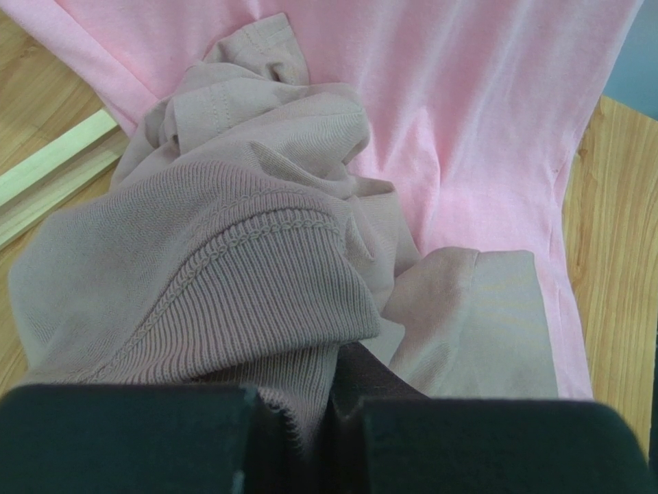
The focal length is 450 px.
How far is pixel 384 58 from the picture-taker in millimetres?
269

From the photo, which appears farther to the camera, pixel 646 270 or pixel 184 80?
pixel 646 270

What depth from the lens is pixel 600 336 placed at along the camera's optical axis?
1.084 feet

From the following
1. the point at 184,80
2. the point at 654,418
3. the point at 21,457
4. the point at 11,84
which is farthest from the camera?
the point at 654,418

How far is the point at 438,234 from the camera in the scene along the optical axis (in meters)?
0.311

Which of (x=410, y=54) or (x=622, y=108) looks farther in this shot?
(x=622, y=108)

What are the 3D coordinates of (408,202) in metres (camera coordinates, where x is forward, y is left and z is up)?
(0.308, -0.055, 0.030)

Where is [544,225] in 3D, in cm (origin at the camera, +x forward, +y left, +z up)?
(33.9, -16.2, 1.6)

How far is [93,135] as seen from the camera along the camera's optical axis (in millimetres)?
247

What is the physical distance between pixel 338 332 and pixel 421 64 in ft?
0.760

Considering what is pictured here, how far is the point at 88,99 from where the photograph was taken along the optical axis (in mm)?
300

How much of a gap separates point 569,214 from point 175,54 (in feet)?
1.035

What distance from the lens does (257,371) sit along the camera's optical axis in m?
0.083

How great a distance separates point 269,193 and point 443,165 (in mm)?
244

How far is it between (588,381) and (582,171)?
177 millimetres

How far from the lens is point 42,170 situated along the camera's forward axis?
234 millimetres

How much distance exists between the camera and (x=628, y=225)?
1.231 feet

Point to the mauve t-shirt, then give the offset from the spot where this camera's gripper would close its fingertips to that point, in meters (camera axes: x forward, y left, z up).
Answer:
(230, 258), offset (-0.061, 0.014, 0.018)
